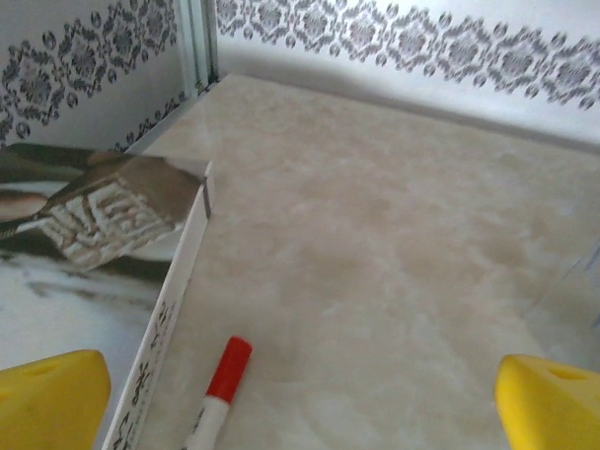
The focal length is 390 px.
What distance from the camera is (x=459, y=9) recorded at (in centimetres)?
42.4

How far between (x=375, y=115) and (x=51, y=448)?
456mm

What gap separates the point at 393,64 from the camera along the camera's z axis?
0.482 metres

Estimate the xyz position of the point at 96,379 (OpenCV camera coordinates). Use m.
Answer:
(-0.048, 0.036, 0.089)

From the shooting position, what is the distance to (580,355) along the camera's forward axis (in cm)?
26.0

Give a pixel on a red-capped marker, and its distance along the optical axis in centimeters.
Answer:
[221,385], 21.9 centimeters

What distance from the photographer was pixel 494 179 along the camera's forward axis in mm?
398

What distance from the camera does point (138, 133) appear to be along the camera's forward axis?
0.469 m

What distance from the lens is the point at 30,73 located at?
0.325 m

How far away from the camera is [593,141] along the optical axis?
46.2 centimetres

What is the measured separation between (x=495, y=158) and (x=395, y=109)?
150 mm

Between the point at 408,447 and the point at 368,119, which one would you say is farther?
the point at 368,119

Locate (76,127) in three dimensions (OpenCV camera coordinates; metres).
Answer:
(-0.223, -0.097, 0.385)

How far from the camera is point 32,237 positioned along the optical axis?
251 mm

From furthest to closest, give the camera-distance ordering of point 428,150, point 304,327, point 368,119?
1. point 368,119
2. point 428,150
3. point 304,327

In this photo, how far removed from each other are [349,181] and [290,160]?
6.5 centimetres

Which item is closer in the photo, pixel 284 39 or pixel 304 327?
pixel 304 327

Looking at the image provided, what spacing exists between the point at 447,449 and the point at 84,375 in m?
0.208
